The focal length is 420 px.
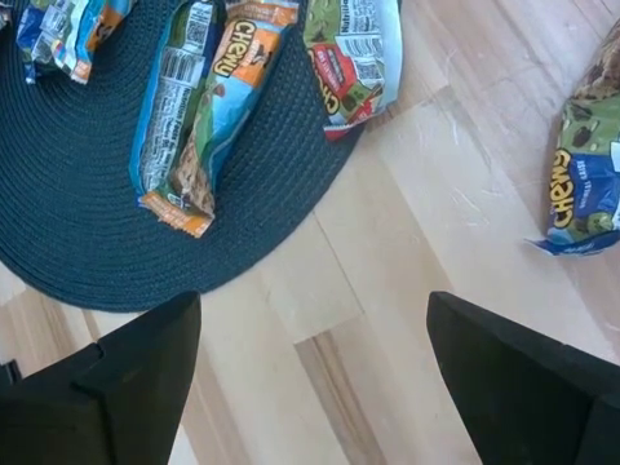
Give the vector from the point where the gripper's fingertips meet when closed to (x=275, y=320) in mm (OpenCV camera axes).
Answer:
(-20, 29, 118)

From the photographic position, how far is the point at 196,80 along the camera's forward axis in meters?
0.227

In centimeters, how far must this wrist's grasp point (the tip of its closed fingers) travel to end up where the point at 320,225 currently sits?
11.4

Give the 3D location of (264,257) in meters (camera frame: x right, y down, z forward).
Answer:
(-0.026, 0.014, 0.229)

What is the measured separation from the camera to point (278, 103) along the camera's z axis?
0.229 meters

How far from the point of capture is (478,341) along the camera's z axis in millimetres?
86

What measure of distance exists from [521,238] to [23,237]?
1.033 feet

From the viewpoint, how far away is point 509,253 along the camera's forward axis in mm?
194

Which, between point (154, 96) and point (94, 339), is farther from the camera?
point (94, 339)

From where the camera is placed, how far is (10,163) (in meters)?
0.291

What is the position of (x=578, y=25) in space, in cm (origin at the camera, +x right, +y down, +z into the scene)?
(11.4, -8.9, 18.9)

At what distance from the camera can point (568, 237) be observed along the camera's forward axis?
6.70 inches

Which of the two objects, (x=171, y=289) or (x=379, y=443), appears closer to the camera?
(x=379, y=443)

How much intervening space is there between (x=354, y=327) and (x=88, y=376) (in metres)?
0.167

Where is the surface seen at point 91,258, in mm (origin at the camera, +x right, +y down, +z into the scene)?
(-146, 18, 266)

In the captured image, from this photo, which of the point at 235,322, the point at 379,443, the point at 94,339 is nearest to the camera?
the point at 379,443

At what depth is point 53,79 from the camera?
0.279 m

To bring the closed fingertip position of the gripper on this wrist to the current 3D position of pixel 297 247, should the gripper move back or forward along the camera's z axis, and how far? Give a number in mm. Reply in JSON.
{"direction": "forward", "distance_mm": 115}

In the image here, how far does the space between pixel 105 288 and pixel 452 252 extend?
0.692 ft

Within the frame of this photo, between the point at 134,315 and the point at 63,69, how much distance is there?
159 mm

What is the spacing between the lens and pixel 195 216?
222 millimetres

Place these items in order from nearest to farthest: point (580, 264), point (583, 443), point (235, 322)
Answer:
point (583, 443), point (580, 264), point (235, 322)

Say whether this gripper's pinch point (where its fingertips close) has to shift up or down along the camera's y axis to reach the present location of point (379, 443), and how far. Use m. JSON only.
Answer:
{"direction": "down", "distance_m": 0.085}

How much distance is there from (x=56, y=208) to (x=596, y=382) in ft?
1.007

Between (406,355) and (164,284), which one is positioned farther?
(164,284)

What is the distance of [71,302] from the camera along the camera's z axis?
0.890ft

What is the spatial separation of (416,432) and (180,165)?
179 millimetres
